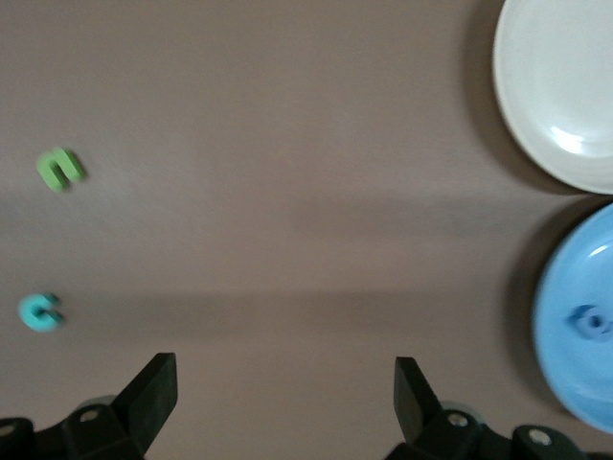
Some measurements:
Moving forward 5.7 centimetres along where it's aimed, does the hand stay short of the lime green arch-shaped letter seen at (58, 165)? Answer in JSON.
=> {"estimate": true}
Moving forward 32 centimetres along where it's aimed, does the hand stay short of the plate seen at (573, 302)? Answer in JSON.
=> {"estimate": false}
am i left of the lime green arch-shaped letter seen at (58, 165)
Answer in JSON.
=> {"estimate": false}
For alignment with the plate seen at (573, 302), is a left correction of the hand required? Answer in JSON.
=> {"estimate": false}
